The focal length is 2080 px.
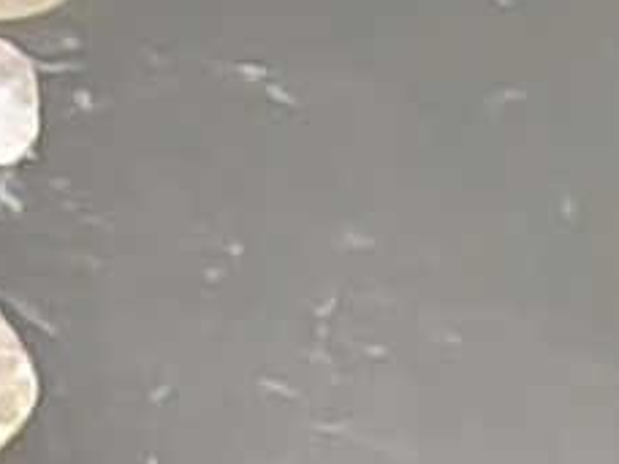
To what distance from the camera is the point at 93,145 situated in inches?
29.41

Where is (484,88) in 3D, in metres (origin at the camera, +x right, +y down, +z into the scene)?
(0.065, -0.053, 0.773)

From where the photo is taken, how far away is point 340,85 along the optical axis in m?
0.777

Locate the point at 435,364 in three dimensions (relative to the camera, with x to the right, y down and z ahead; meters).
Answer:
(0.041, 0.043, 0.682)

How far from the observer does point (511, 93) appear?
771 millimetres

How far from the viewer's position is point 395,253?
71.6 cm

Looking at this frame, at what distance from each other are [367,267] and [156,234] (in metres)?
0.074

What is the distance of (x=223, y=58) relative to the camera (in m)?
0.790

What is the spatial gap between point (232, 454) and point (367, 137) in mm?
156

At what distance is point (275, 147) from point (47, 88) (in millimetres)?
89

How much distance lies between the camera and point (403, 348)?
2.252 feet

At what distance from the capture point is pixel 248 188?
0.733 m

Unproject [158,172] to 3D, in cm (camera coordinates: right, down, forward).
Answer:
(-5.4, -2.1, 74.1)

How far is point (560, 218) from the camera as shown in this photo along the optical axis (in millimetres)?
724

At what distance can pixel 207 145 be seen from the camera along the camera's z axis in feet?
2.469
